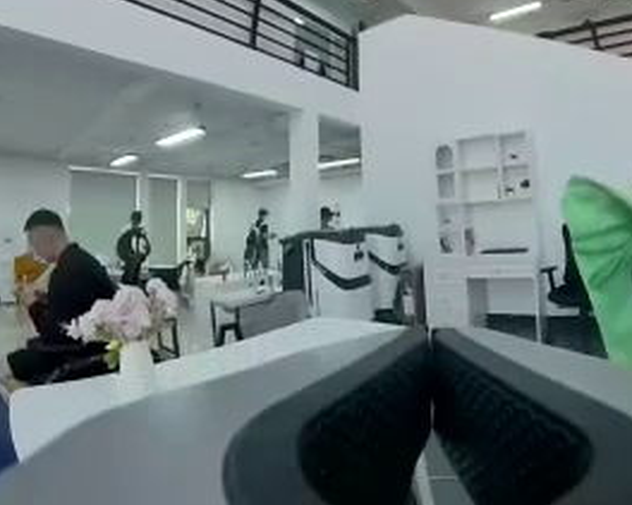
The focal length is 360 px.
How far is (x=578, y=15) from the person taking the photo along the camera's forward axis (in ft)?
16.583

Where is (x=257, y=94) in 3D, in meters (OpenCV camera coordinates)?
(-0.586, -1.399, 3.149)

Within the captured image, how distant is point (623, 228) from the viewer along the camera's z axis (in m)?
0.187

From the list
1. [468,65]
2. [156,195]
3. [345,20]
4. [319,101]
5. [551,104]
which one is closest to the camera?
[551,104]

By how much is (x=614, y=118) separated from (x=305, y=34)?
3.625 meters

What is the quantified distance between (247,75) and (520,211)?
2782 mm

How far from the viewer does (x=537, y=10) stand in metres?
5.317

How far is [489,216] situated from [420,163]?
3.049 feet

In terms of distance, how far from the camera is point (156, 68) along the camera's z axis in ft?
8.197

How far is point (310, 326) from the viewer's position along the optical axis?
5.013 feet

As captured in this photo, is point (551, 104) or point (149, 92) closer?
point (551, 104)

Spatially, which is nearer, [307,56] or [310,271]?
[310,271]

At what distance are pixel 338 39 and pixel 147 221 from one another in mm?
5102

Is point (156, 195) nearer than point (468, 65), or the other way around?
point (468, 65)

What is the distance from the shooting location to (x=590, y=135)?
2397 millimetres

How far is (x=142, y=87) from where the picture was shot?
3.354m

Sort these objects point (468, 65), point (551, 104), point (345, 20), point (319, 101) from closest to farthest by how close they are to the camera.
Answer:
point (551, 104)
point (468, 65)
point (319, 101)
point (345, 20)

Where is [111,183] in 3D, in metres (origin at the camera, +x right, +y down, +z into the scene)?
(-3.948, -1.141, 6.804)

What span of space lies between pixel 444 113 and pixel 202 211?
5.591 meters

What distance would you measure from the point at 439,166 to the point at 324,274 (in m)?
1.546

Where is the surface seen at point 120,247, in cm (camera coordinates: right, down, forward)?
(-95.9, 0.8, 180.5)

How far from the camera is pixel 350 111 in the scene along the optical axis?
4074 mm

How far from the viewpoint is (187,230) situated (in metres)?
7.424
